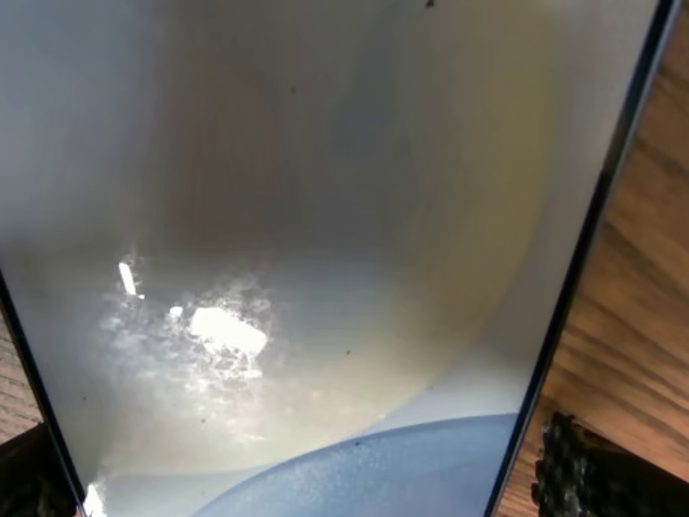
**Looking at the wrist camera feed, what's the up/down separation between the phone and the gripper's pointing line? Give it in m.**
0.055 m up

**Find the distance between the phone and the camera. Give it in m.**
approximately 0.061 m

